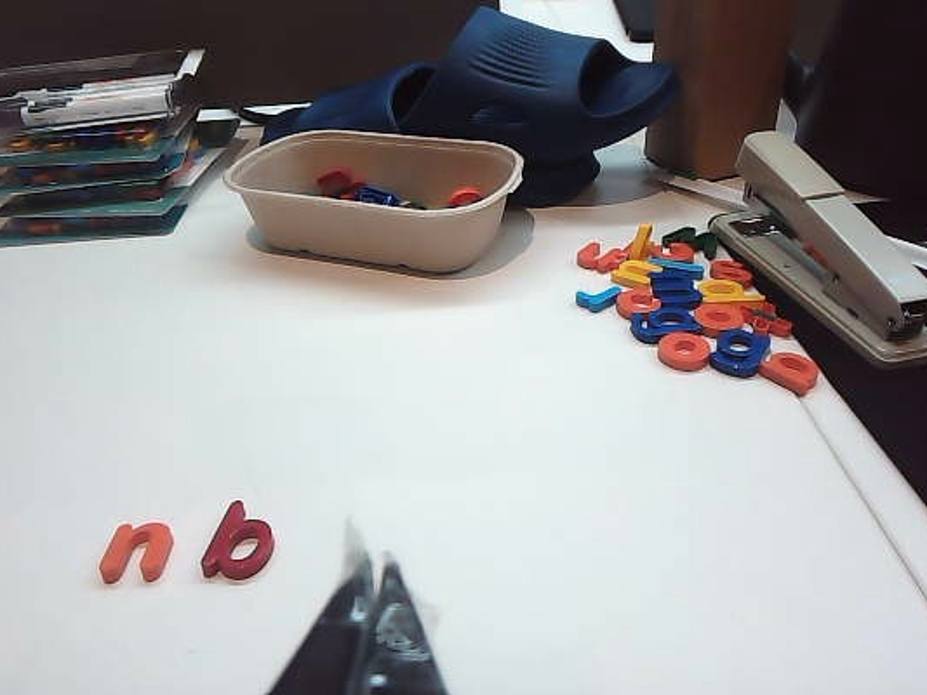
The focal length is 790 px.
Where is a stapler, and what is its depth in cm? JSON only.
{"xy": [799, 233], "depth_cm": 42.2}
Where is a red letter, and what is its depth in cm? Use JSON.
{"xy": [235, 529], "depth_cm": 30.1}
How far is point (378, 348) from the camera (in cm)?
40.8
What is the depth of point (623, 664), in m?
0.248
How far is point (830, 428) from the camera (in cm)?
33.6
